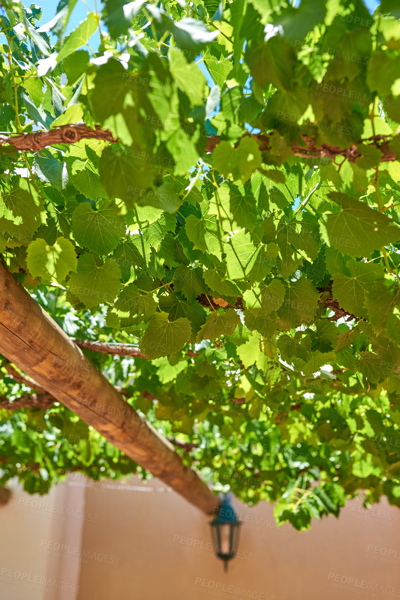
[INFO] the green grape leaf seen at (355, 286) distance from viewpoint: 127 cm.
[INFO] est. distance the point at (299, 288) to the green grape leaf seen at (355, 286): 13 cm.
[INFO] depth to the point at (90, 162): 125 cm.
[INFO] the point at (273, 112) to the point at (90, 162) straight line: 43 cm.
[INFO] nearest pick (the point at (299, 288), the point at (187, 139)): The point at (187, 139).
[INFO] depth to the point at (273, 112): 102 cm.
